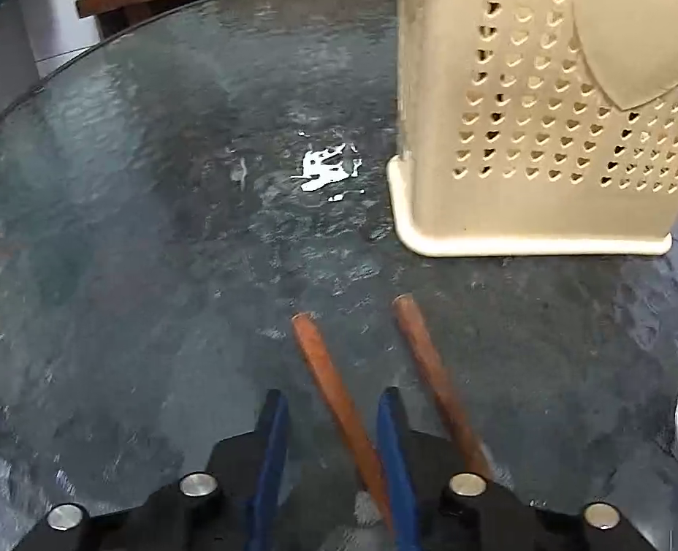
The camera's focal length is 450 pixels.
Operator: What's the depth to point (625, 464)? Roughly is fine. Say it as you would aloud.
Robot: one hundred fifteen millimetres
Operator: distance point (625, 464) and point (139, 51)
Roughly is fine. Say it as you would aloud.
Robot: four hundred thirty-one millimetres
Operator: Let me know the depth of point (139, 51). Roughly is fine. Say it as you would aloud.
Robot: three hundred thirty-one millimetres
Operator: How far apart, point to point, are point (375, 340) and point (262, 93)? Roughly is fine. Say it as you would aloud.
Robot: one hundred eighty-six millimetres
